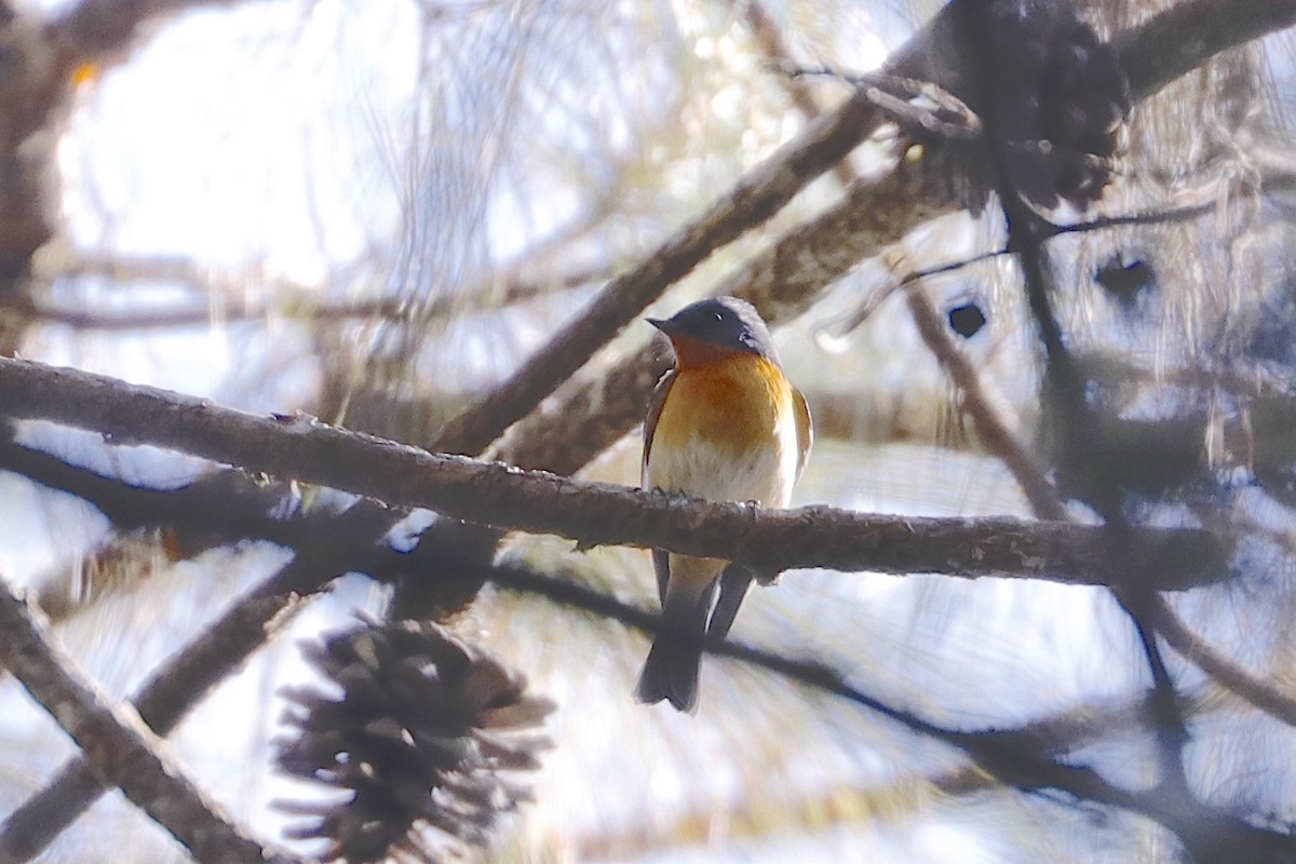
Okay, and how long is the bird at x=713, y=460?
120 mm
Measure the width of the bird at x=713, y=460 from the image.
45 mm
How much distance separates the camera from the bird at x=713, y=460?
527 mm
